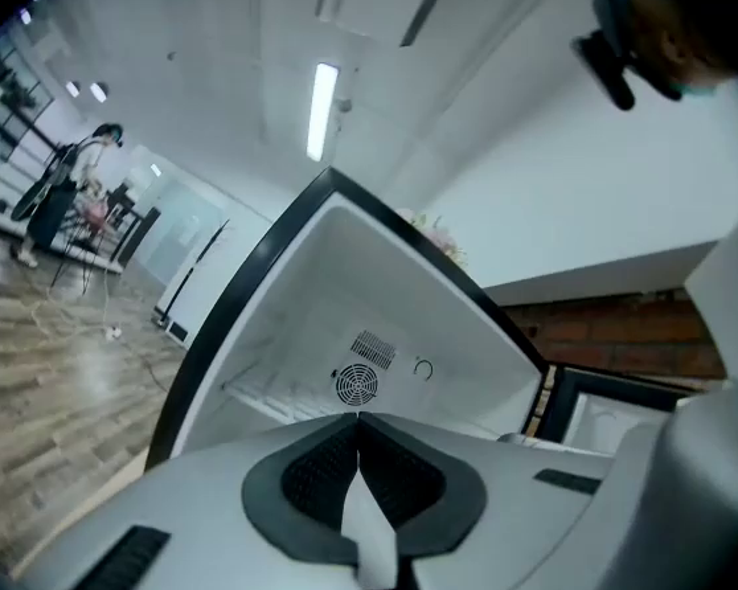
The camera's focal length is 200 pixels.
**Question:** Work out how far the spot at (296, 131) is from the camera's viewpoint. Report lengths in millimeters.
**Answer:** approximately 2321 millimeters

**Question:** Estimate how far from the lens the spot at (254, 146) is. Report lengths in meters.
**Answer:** approximately 2.839 meters

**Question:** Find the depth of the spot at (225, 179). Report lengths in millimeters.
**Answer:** approximately 2667 millimeters

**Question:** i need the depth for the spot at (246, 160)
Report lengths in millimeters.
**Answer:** approximately 2792 millimeters

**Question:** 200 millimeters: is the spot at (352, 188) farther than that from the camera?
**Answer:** no

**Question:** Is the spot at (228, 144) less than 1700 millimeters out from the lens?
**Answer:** no

